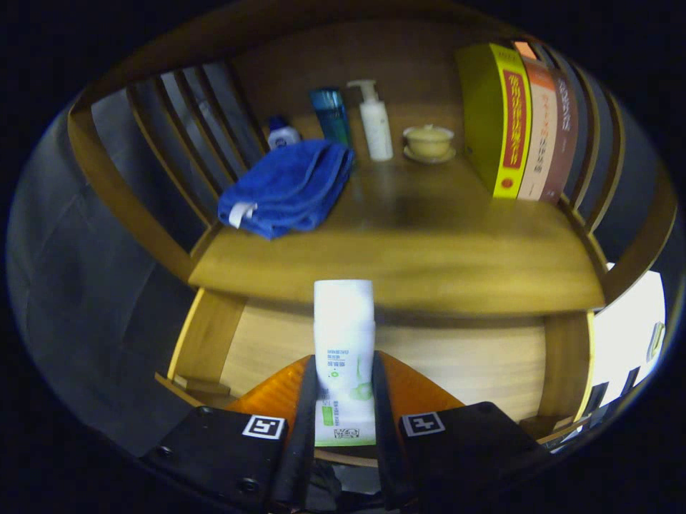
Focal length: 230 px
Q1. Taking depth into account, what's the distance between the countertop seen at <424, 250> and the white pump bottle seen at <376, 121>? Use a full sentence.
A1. Going straight from the countertop seen at <424, 250> to the white pump bottle seen at <376, 121> covers 27.5 cm.

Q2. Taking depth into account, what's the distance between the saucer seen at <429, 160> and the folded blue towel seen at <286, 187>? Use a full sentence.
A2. Going straight from the saucer seen at <429, 160> to the folded blue towel seen at <286, 187> covers 24.0 cm.

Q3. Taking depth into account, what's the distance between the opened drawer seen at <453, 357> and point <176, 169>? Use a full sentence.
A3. Going straight from the opened drawer seen at <453, 357> to point <176, 169> covers 49.2 cm.

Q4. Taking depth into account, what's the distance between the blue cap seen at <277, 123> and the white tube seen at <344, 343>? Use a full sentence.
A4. Going straight from the blue cap seen at <277, 123> to the white tube seen at <344, 343> covers 43.7 cm.

